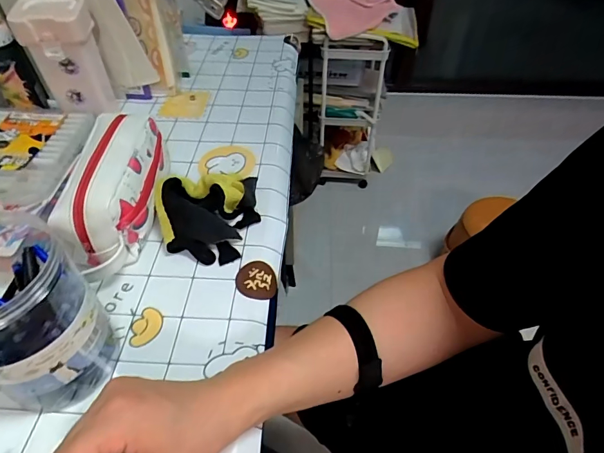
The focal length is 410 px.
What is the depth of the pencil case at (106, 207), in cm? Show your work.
Opposite edges: (151, 118), (79, 268)
Actual size ≈ 19.1 cm
Apparent size = √((151 - 79)² + (268 - 118)²) = 166 px
Depth = focal length × actual size / apparent size = 410 × 19.1 / 166 = 47.2 cm
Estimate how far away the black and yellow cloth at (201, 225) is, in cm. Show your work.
Opposite edges: (157, 219), (260, 219)
Actual size ≈ 12.3 cm
Apparent size = 260 - 157 = 103 px
Depth = focal length × actual size / apparent size = 410 × 12.3 / 103 = 49.0 cm
